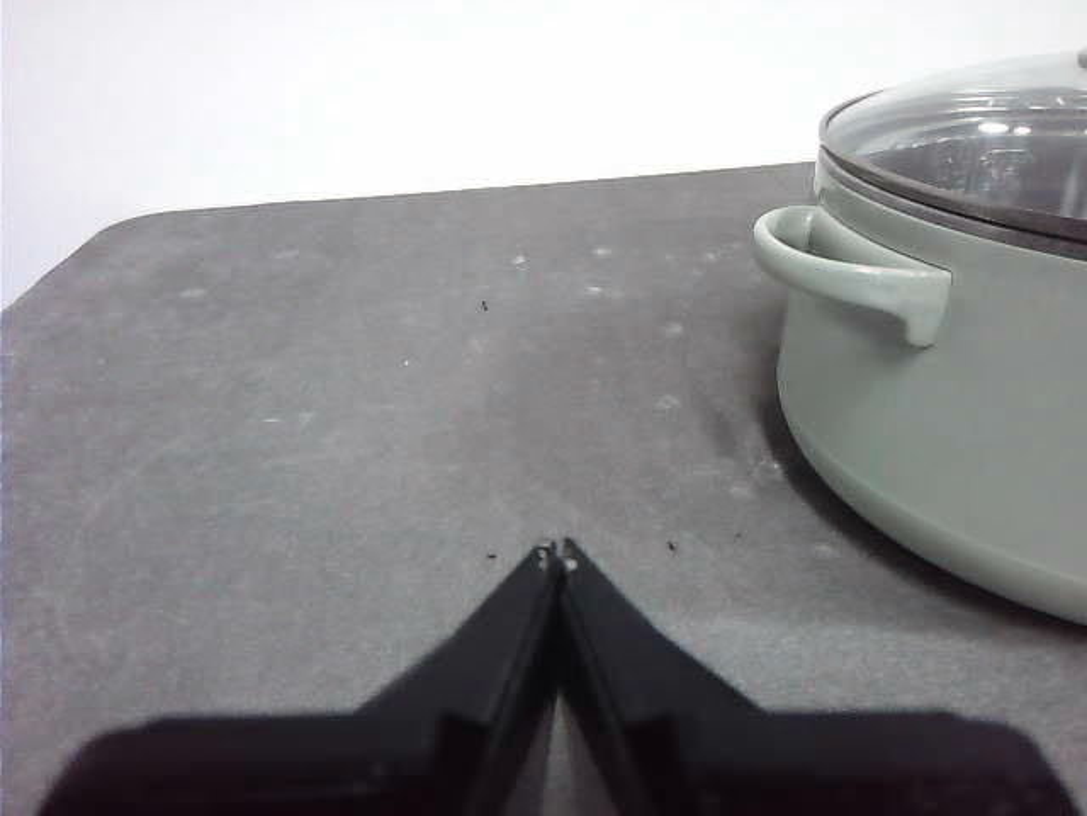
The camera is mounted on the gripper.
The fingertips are 11.7cm off the work surface.
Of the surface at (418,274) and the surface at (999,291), the surface at (418,274) is lower.
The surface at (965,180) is 10.4cm above the work surface.
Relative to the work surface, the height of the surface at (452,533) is 0.0cm.
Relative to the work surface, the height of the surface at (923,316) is 10.3cm.
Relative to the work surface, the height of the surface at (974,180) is 10.4cm.
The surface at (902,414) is 6.5cm above the work surface.
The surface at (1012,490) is 5.4cm above the work surface.
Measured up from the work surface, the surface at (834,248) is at 11.0cm.
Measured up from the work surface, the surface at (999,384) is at 8.8cm.
